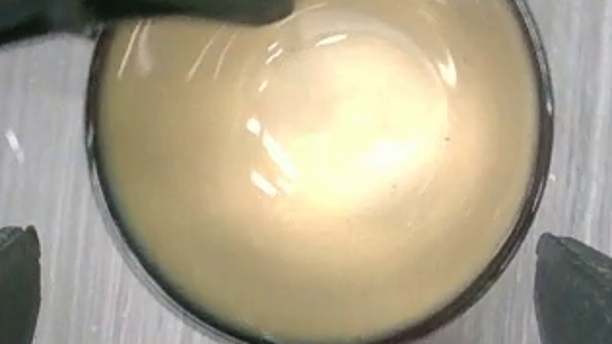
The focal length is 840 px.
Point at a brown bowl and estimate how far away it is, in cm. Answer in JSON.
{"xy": [319, 144], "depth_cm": 26.1}
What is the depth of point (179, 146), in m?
0.250
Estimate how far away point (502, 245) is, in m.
0.210
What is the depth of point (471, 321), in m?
0.381
